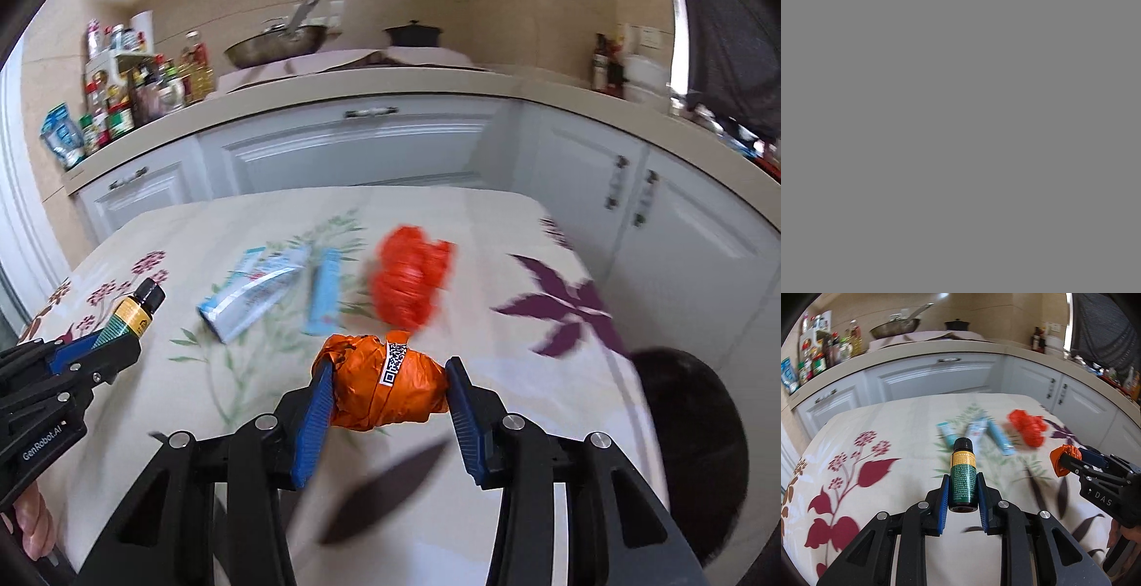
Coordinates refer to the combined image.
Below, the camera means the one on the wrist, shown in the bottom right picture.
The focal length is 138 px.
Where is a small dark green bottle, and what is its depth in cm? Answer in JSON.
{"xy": [962, 477], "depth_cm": 10.7}
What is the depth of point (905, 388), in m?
0.557
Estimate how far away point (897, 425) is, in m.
0.283
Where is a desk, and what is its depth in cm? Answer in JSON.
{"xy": [907, 419], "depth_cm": 30.3}
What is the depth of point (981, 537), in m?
0.129
